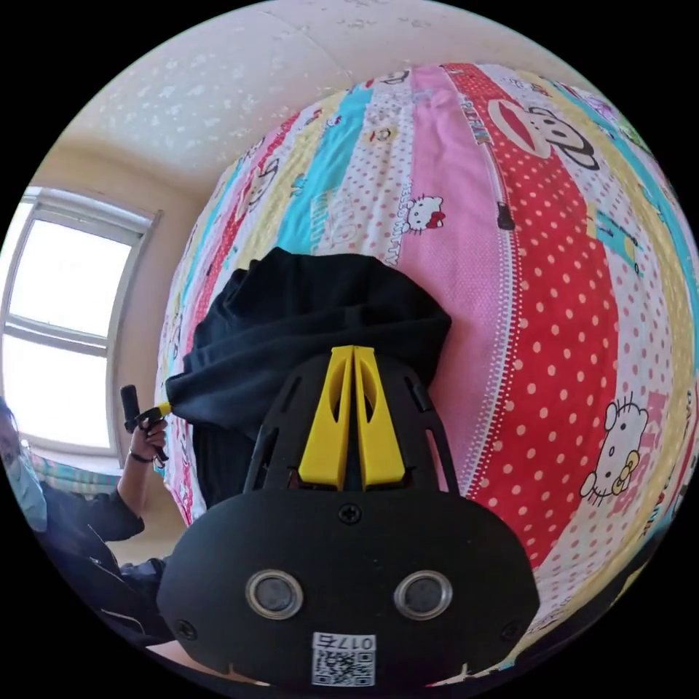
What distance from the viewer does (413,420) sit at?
75 mm

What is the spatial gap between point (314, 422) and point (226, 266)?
461mm

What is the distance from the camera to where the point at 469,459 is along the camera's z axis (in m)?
0.124

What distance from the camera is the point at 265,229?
0.308 meters

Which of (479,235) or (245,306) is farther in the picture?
(245,306)

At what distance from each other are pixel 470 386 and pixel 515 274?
3.77 inches

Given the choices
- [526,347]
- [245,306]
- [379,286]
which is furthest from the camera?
[245,306]

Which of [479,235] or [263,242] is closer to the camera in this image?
[479,235]

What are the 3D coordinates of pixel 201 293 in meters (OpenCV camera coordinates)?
(-0.410, -0.172, 0.451)

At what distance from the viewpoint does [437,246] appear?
159mm

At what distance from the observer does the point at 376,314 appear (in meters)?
0.156

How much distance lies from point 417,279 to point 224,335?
0.293m

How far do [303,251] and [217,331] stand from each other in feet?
0.668

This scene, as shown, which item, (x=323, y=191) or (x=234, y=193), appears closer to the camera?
(x=323, y=191)

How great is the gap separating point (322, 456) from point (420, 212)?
0.749 feet

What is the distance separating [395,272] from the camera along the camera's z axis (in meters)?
0.161

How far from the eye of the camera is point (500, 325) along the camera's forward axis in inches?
4.87

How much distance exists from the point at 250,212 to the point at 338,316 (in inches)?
16.96

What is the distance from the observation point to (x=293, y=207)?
27.6 cm

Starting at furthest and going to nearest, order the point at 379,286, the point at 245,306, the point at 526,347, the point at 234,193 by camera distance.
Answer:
1. the point at 234,193
2. the point at 245,306
3. the point at 379,286
4. the point at 526,347

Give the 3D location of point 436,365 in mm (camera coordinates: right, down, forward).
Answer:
(65, 7, 146)

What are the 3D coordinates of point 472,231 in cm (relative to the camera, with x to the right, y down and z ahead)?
(10.8, -11.0, 14.2)

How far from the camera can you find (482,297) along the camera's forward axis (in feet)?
0.439
